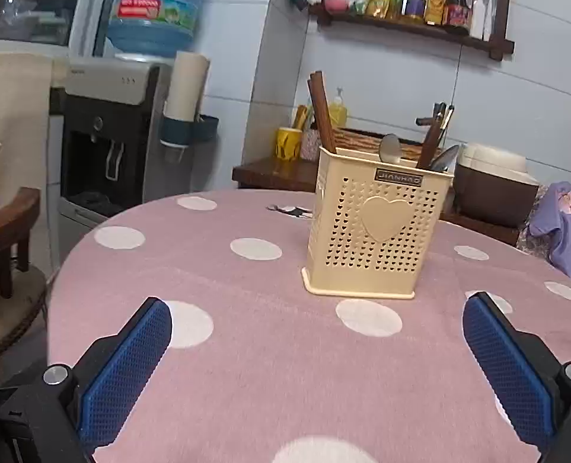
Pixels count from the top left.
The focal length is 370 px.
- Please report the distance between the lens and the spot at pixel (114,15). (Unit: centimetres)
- That's 77.4 cm.
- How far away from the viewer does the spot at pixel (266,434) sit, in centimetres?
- The spot at pixel (266,434) sits about 21.0 cm away.
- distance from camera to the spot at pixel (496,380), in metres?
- It's roughly 0.084 m from the lens.
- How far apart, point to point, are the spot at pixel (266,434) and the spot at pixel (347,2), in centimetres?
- About 131.2 cm apart.
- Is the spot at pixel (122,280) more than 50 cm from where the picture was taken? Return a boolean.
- False
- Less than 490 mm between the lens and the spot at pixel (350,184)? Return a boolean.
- True
